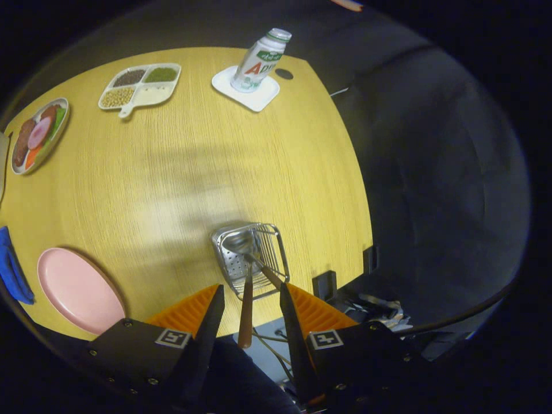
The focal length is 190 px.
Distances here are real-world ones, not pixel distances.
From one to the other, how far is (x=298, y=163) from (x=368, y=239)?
0.988ft

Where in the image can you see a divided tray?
(142, 86)

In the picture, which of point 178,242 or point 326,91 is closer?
point 178,242

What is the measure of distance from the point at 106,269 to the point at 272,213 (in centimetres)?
31.3

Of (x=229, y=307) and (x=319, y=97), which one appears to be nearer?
(x=229, y=307)

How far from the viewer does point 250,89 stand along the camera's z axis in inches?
12.70

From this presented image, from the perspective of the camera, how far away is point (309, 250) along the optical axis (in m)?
0.366

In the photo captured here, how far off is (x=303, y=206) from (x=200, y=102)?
0.315 metres

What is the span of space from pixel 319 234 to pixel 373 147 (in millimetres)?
520

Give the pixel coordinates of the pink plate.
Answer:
(79,290)

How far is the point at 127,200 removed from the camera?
22.3 cm

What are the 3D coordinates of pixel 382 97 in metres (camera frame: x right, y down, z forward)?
(0.399, -0.455, 0.486)

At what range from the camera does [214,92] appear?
30.6 centimetres

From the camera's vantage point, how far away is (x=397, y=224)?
0.689 metres

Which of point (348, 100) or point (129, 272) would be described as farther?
point (348, 100)

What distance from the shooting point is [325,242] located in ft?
1.276

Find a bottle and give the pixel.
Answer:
(262,60)

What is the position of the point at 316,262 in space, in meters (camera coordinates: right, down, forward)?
(0.087, 0.131, 0.373)

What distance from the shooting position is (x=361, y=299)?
1.046 m

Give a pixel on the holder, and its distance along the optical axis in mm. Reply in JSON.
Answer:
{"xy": [232, 264], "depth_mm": 277}

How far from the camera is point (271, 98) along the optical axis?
1.160ft

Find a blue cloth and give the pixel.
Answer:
(10, 271)

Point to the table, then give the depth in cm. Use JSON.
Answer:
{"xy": [184, 172], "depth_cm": 27.1}
